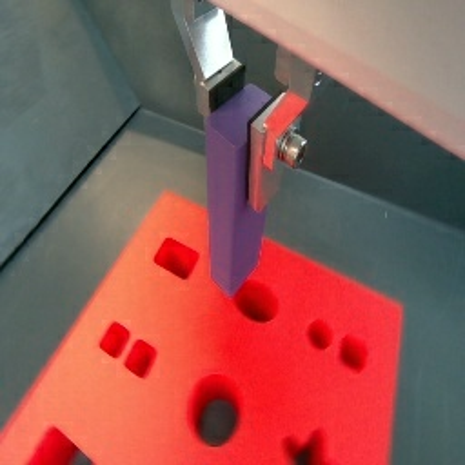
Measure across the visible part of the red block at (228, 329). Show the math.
Physical size ≈ 25.3 cm
Opposite edges: (71, 329), (400, 329)
Size in pixels = 400 - 71 = 329 px
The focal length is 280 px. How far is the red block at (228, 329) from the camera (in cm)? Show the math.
Depth = focal length · physical size / size in pixels = 280 · 25.3 / 329 = 21.5 cm
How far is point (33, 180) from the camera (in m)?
0.331
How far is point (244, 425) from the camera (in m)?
0.185
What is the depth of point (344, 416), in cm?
18.6
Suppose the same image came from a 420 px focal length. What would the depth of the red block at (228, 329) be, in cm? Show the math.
Depth = focal length · physical size / size in pixels = 420 · 25.3 / 329 = 32.3 cm
